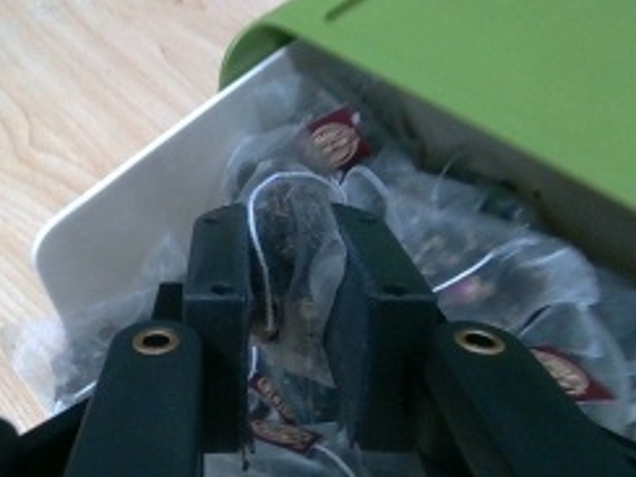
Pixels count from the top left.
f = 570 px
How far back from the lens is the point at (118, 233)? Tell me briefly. Estimated at 5.9 inches.
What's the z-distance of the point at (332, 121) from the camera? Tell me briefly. Close to 6.6 inches.
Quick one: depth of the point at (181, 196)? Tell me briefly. The depth is 6.5 inches.
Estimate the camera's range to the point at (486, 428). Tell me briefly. 2.4 inches.
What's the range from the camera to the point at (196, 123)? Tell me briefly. 6.1 inches or so.
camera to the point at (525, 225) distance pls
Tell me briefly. 6.2 inches.
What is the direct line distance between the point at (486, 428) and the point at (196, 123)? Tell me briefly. My estimate is 4.7 inches.
